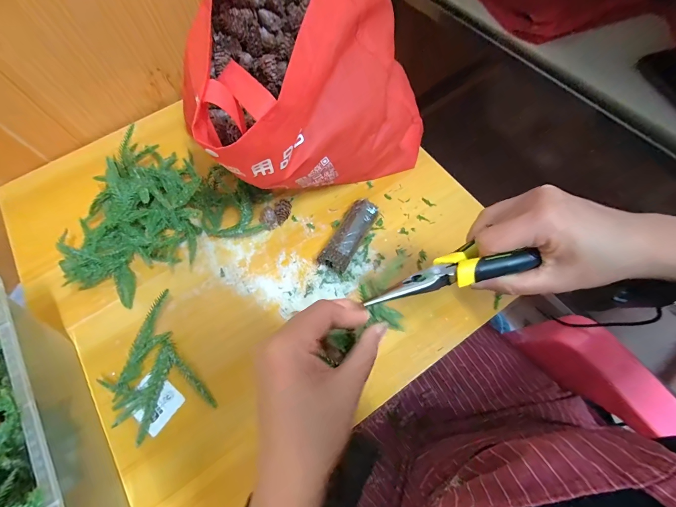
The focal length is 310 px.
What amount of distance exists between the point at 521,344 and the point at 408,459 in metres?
0.219

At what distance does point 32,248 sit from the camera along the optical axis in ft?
1.471

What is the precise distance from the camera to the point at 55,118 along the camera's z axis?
48.2 cm

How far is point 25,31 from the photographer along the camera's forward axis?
40.2cm

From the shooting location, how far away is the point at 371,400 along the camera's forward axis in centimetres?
34.5

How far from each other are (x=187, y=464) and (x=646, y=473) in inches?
15.61

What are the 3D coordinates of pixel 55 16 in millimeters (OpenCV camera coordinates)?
(-376, -315, 411)

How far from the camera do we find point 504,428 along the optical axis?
1.197 feet

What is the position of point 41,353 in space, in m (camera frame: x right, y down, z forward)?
(-0.312, 0.106, 0.325)

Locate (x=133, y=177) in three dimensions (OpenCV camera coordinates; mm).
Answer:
(-274, -101, 413)

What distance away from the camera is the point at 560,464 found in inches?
7.73

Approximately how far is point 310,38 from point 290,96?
63mm

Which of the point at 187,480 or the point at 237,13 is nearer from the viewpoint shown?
the point at 187,480

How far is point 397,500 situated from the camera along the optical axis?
0.355 meters

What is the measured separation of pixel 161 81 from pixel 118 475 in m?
0.580

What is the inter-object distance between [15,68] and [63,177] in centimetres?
16.7

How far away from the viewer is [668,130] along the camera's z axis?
427 millimetres

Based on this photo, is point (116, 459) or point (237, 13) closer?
point (116, 459)

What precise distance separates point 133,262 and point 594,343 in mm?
604

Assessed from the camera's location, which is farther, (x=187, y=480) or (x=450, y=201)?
(x=450, y=201)

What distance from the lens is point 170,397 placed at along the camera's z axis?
365mm
